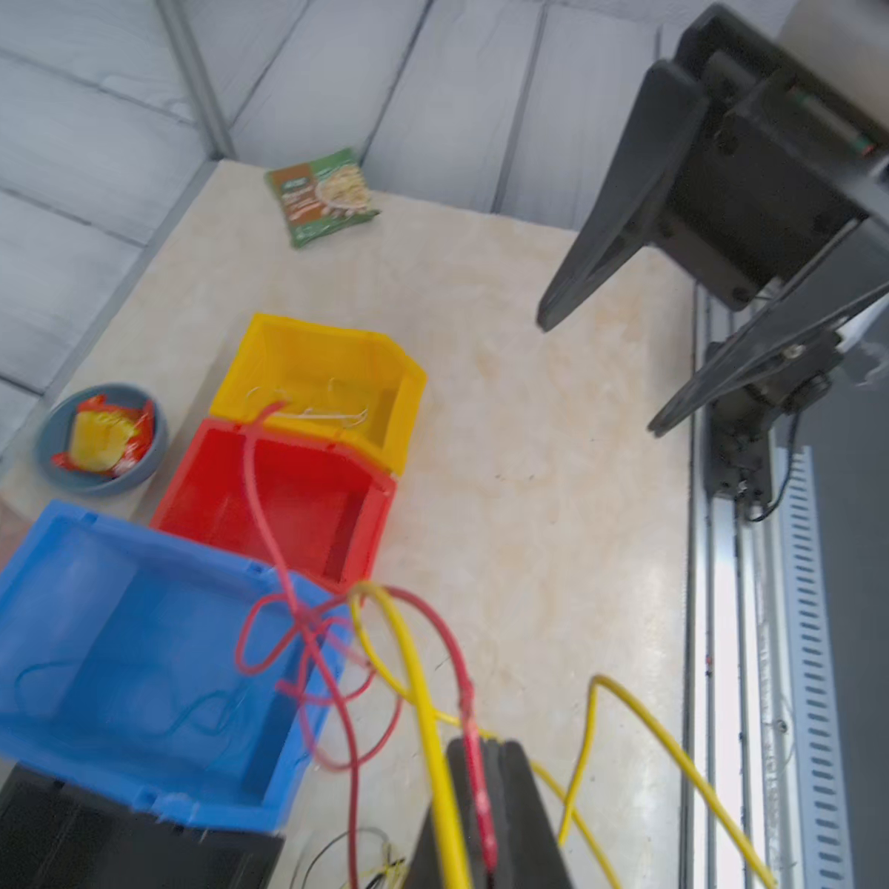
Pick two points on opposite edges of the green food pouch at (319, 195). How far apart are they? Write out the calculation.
Actual size ~ 11.9 cm
Edges: (283, 210), (364, 178)
Size in pixels = sqrt((364 - 283)**2 + (210 - 178)**2) = 87 px
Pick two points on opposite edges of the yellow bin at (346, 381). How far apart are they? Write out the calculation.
Actual size ~ 18.5 cm
Edges: (237, 355), (416, 413)
Size in pixels = sqrt((416 - 237)**2 + (413 - 355)**2) = 188 px
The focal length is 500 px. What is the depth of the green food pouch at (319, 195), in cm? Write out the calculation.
Distance = focal length * actual size / size in pixels = 500 * 11.9 / 87 = 68.4 cm
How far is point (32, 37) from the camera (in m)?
0.494
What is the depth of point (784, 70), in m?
0.141
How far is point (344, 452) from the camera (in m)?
0.447
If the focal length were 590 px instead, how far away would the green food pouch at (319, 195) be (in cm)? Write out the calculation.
Distance = focal length * actual size / size in pixels = 590 * 11.9 / 87 = 80.7 cm
